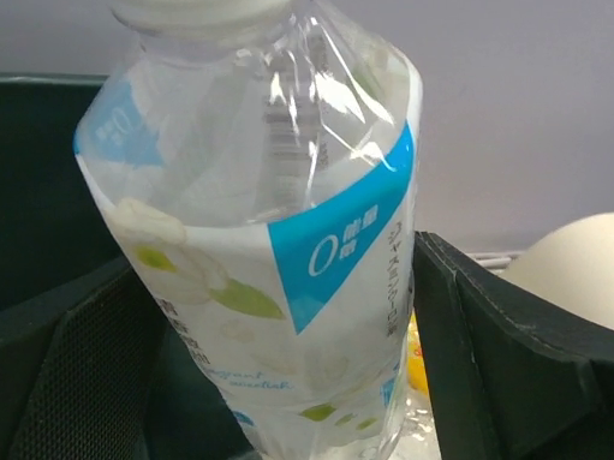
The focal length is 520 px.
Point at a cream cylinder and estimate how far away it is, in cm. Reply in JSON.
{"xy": [603, 268], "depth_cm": 61.8}
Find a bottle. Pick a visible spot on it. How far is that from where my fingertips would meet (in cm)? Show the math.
Where the fingertips would meet: pixel (291, 243), depth ≈ 14.9 cm
Bottle: pixel (246, 144), depth ≈ 8.2 cm
Ahead = object depth − fingertip depth = 8.2 − 14.9 = -6.7 cm
Right of the fingertips ≈ -0.4 cm
Down from the fingertips ≈ -2.4 cm
Straight-line distance = √(ahead² + right² + down²) = √((-6.7)² + (-0.4)² + (-2.4)²) = 7.1 cm
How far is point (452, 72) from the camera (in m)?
0.55
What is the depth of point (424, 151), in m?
0.64
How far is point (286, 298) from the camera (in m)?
0.09
